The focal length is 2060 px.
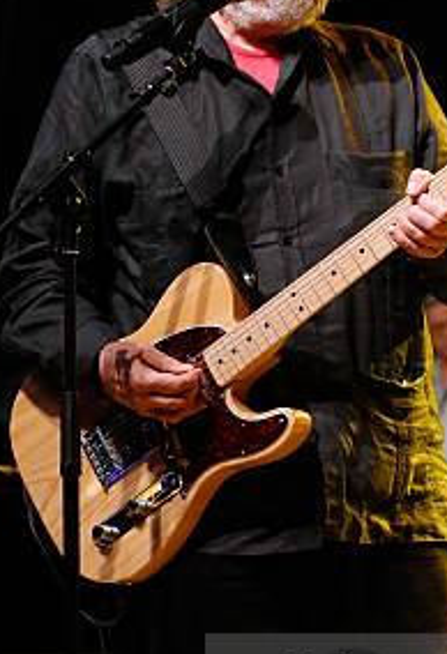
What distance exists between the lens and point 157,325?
3.66 m

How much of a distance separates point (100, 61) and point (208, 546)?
0.91m

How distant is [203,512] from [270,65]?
0.84 m

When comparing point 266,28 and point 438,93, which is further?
point 438,93

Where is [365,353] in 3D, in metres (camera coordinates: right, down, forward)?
(0.25, 0.05, 3.65)

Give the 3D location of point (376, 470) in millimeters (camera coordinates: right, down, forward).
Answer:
(269, 252, 3603)

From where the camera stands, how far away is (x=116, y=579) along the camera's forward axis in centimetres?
367

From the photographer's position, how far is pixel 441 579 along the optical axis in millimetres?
3649

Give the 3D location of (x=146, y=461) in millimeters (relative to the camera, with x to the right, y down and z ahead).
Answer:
(-138, 241, 3680)

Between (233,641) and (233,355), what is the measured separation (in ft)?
1.67

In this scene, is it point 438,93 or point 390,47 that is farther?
point 438,93

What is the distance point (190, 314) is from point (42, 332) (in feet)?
0.95

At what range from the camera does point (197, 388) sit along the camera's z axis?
11.7 ft

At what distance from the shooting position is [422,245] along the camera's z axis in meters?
3.46

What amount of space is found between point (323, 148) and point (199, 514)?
0.71 m

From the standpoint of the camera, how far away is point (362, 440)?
3.62m

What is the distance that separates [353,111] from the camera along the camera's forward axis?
149 inches

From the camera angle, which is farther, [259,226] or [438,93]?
[438,93]

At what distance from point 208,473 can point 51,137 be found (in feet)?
2.42

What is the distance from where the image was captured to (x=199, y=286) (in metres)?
3.64

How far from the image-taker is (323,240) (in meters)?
3.70
